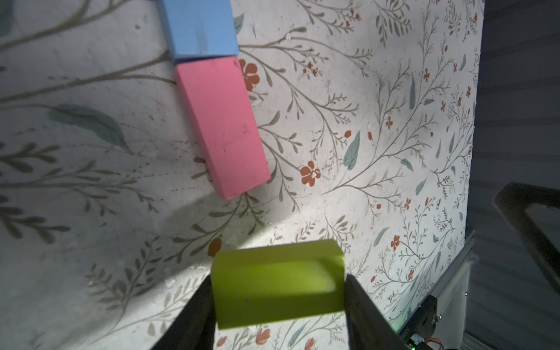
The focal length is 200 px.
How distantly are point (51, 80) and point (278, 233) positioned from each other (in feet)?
0.422

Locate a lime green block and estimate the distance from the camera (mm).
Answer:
[277, 272], 84 mm

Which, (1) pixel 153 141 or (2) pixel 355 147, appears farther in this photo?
(2) pixel 355 147

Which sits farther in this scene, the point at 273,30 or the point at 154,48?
the point at 273,30

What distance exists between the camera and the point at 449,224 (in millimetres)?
336

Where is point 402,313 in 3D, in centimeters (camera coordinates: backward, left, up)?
(-27.7, -17.5, -18.4)

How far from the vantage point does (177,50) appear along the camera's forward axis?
0.080 metres

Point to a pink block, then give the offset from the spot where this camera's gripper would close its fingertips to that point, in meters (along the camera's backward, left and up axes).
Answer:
[223,127], offset (0.001, 0.027, 0.072)

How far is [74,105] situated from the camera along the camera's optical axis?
0.250 feet

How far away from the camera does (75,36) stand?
0.074m

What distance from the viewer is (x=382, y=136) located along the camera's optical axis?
194 millimetres

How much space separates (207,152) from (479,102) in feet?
1.668

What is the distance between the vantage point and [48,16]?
0.070 metres

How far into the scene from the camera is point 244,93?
0.097 meters

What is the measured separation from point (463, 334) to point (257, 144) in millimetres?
752

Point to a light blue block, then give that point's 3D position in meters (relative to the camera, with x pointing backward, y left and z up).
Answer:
[200, 26], at (-0.083, 0.034, 0.059)

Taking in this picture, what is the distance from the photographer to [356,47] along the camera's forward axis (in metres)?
0.158

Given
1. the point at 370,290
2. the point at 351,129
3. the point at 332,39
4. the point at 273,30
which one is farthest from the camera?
the point at 370,290

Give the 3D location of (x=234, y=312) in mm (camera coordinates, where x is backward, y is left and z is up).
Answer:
(-86, 20, -56)

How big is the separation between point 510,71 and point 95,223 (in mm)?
561
